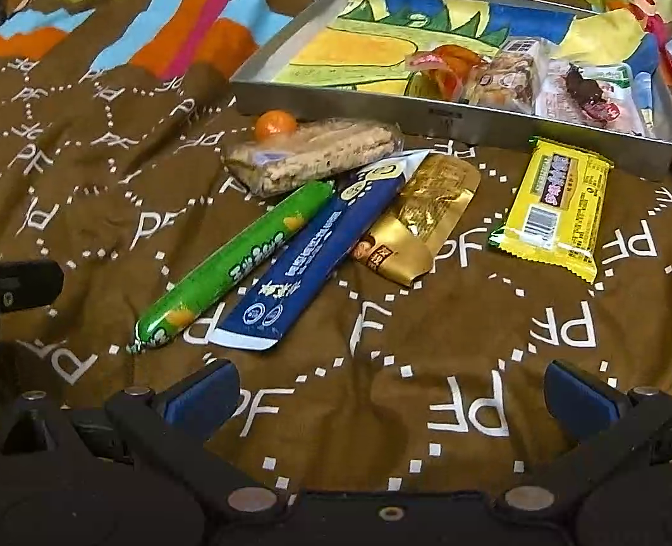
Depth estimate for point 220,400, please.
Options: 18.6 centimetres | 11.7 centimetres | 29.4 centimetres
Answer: 11.7 centimetres
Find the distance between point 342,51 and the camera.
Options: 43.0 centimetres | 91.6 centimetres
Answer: 43.0 centimetres
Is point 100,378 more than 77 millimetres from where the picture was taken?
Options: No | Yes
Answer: Yes
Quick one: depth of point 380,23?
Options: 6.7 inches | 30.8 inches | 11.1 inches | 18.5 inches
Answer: 18.5 inches
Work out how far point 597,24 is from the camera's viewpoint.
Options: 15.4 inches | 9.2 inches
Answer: 15.4 inches
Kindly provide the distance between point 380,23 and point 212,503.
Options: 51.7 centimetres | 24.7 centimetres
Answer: 51.7 centimetres
